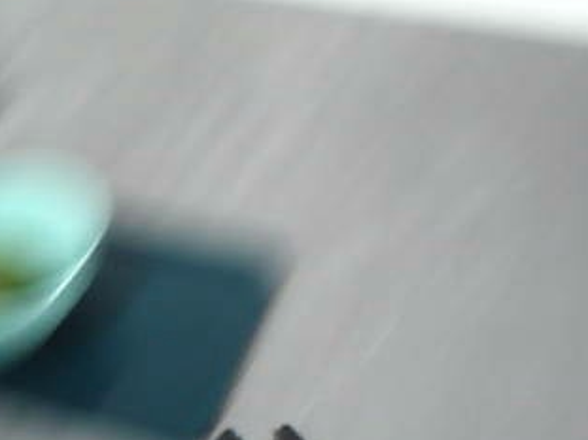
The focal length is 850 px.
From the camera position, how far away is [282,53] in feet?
2.53

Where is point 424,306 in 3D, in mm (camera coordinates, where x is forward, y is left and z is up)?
(549, -84, -56)

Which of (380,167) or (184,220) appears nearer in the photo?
(184,220)

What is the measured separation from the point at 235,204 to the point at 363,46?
0.24 m

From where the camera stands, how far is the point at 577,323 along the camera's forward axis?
0.54 m

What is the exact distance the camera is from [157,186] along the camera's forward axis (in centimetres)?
63.5

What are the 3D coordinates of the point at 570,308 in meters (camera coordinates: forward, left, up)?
(0.551, -0.175, -0.057)

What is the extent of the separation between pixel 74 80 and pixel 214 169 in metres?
0.17

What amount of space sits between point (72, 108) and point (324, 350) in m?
0.33

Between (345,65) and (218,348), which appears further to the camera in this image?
(345,65)

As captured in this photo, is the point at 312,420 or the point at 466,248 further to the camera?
the point at 466,248

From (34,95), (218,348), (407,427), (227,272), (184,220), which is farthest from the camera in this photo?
(34,95)

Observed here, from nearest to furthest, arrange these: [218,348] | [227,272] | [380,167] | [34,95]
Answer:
[218,348]
[227,272]
[380,167]
[34,95]

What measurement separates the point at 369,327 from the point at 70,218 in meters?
0.20

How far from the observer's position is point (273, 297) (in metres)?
0.55

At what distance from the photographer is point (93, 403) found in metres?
0.48

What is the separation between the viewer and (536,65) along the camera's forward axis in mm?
762

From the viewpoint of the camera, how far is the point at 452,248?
0.59m

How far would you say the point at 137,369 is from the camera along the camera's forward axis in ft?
1.64

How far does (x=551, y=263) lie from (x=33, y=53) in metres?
0.48

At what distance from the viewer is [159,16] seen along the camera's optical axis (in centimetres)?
81.4

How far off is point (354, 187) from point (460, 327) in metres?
0.15

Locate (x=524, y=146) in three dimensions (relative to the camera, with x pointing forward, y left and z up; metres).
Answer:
(0.680, -0.180, 0.057)
